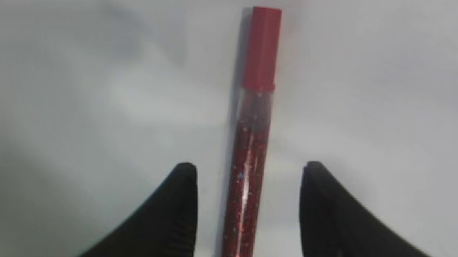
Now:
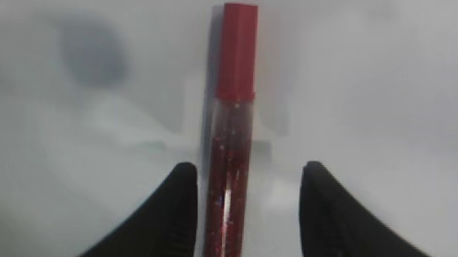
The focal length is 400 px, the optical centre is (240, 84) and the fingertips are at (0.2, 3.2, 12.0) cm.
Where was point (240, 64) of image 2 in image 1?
[264, 59]
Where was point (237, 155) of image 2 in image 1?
[257, 136]
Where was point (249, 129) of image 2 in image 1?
[269, 114]
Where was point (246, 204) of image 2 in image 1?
[263, 178]
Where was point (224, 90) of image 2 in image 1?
[249, 81]
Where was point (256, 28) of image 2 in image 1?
[279, 29]
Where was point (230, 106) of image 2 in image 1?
[254, 95]
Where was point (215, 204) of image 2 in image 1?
[238, 176]
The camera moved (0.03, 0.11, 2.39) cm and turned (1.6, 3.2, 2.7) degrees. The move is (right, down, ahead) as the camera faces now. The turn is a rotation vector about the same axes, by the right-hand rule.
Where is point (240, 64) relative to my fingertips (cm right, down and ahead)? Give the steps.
In image 1: (264, 59)
Lens distortion: small
Corrected for the turn = (264, 59) rotated by (-1.6, -3.2, -2.7) degrees = (241, 70)
Shift in y = 70 - 64 = 6 px, too small to triangulate
Depth ≈ 13.6 cm
Right of the camera = (x - centre x) * depth / focal length = (240 - 240) * 13.6 / 400 = 0.0 cm
Down from the camera = (y - centre y) * depth / focal length = (64 - 84) * 13.6 / 400 = -0.7 cm
Offset = (right, down, depth) - fingertips = (0.0, -0.7, 13.6) - (0.2, 3.2, 12.0) = (-0.2, -3.9, 1.6) cm
Between the fingers? no
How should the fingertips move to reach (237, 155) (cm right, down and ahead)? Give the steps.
In image 1: (257, 136)
Lens distortion: small
Corrected for the turn = (257, 136) rotated by (-1.6, -3.2, -2.7) degrees = (237, 147)
Shift in y = 147 - 155 = -8 px, too small to triangulate
Depth ≈ 14.0 cm
Right of the camera = (x - centre x) * depth / focal length = (237 - 240) * 14.0 / 400 = -0.1 cm
Down from the camera = (y - centre y) * depth / focal length = (155 - 84) * 14.0 / 400 = 2.5 cm
Offset = (right, down, depth) - fingertips = (-0.1, 2.5, 14.0) - (0.2, 3.2, 12.0) = (-0.3, -0.7, 2.0) cm
Between the fingers? no
